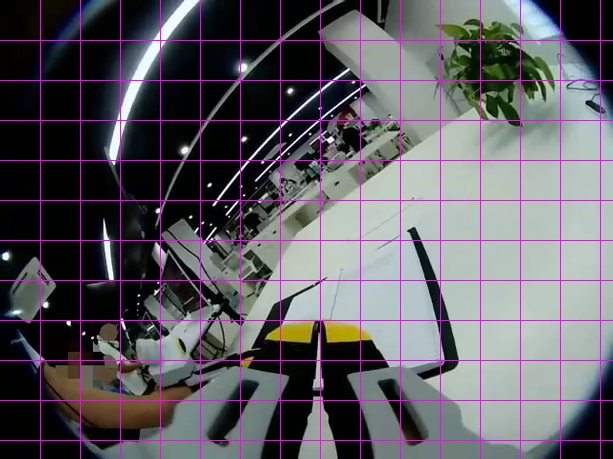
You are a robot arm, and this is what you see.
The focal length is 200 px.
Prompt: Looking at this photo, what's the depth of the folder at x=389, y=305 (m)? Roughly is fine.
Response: 0.3 metres

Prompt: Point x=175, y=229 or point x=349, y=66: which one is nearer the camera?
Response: Point x=349, y=66

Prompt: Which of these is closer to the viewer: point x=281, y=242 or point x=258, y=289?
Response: Point x=281, y=242

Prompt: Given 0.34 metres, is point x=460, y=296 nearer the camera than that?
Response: Yep

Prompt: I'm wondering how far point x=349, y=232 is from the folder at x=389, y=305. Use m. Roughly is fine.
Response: 0.4 metres

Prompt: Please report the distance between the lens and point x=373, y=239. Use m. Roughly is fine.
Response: 0.5 metres

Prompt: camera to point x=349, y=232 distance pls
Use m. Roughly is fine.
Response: 0.7 metres

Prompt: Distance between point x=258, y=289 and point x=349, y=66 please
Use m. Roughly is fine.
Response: 4.1 metres

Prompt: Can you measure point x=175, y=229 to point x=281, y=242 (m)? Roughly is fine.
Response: 3.3 metres

